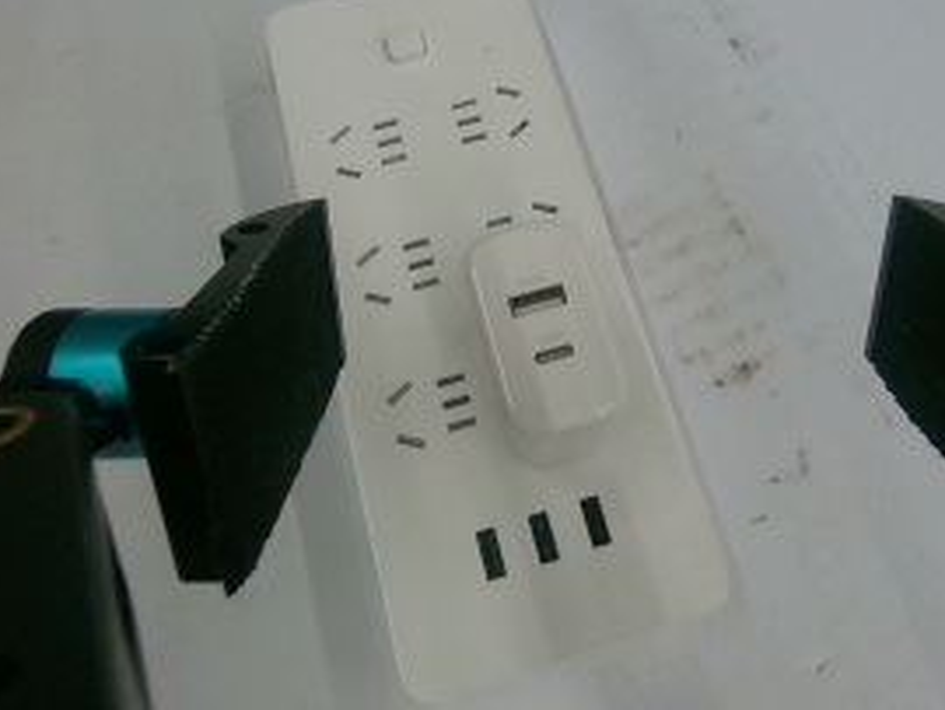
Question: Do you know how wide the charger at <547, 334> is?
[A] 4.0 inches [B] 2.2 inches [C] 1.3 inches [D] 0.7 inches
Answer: [C] 1.3 inches

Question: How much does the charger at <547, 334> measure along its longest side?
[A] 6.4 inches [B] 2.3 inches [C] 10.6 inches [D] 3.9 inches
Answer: [B] 2.3 inches

